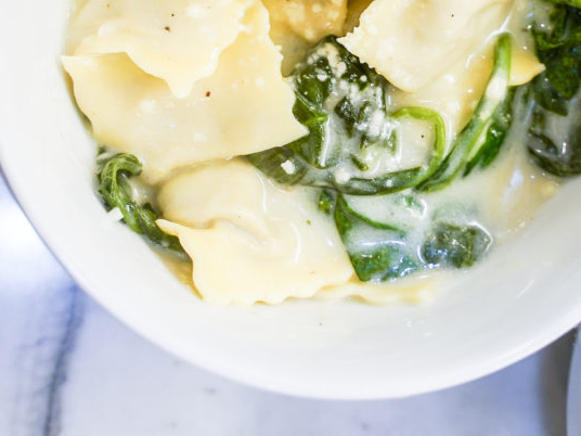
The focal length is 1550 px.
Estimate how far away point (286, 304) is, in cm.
32.7
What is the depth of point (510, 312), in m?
0.320
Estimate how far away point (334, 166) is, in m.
0.337
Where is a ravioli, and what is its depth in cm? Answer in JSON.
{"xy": [193, 116], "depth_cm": 33.0}
